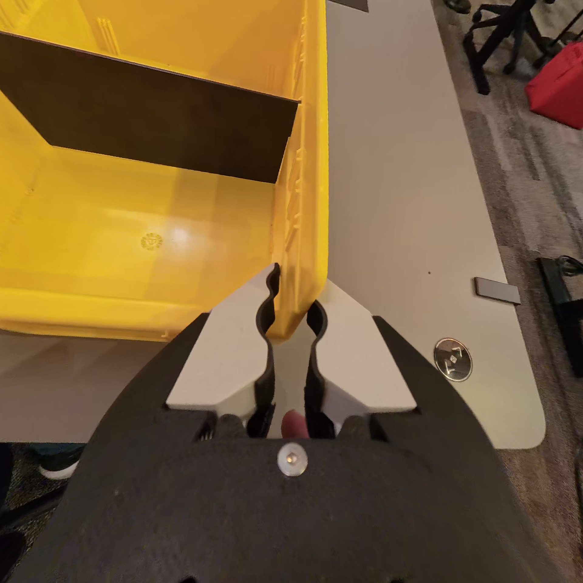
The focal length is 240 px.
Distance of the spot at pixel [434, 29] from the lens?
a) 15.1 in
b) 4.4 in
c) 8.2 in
a) 15.1 in
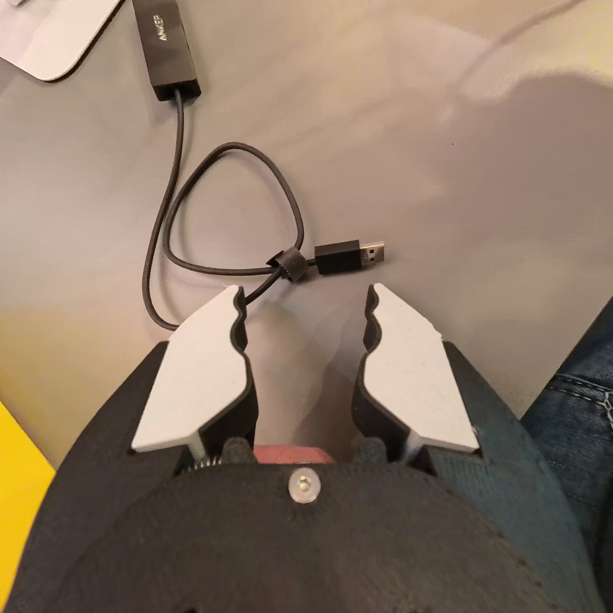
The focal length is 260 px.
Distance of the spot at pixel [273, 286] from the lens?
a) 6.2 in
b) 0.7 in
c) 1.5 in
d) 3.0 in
a) 6.2 in
